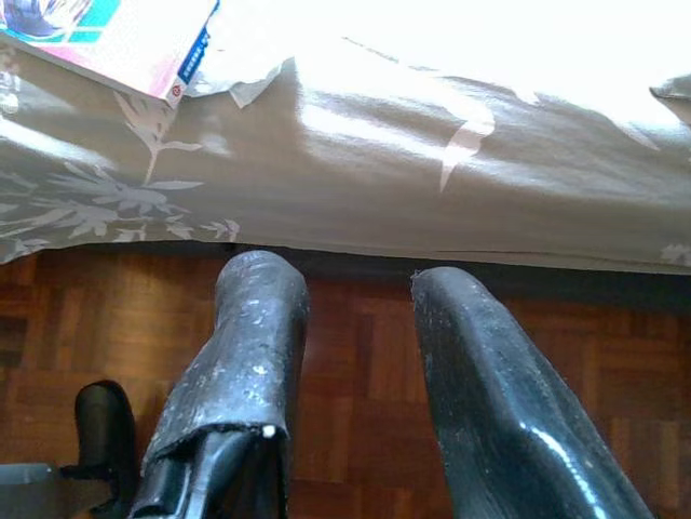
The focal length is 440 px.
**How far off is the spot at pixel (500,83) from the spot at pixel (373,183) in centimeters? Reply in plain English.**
Around 10.4 cm.

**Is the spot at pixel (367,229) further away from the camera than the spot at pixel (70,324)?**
no

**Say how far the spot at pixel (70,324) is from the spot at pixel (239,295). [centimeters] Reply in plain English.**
75.5 cm or so.

